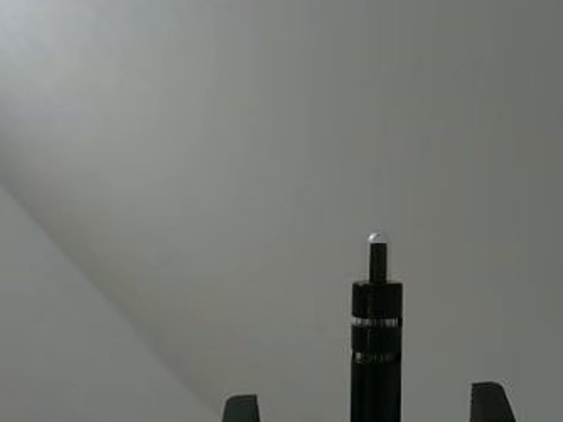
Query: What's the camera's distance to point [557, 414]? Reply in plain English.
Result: Relative to the camera, point [557, 414] sits at a depth of 40 cm.
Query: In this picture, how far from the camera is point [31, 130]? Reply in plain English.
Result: The z-distance from the camera to point [31, 130] is 75 cm.
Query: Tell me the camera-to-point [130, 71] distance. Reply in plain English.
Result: Seen from the camera, point [130, 71] lies at a depth of 53 cm.
